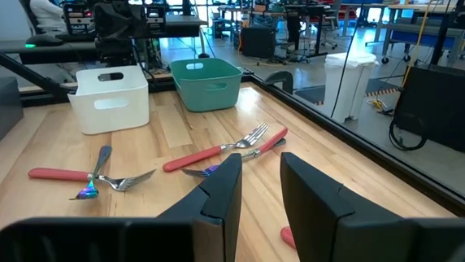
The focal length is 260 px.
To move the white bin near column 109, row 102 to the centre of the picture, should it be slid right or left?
right
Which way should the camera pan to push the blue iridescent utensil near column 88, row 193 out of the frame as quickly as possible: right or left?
right
